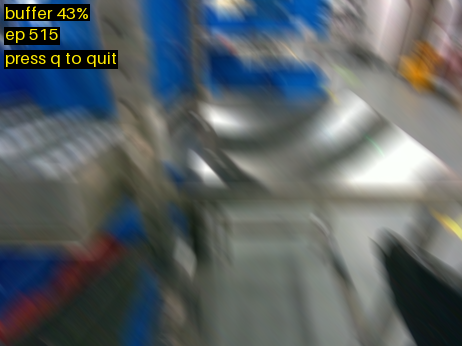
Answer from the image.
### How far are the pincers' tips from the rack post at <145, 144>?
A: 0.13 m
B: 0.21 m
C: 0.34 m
C

